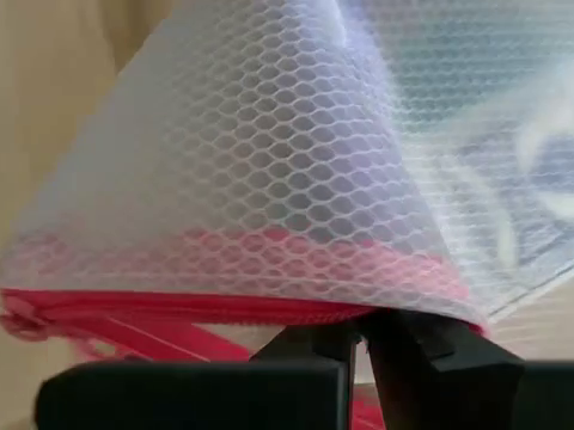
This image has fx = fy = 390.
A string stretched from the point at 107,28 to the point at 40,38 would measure 0.032 m.
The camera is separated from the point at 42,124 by 0.192 m.
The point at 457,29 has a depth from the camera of 0.167 m.
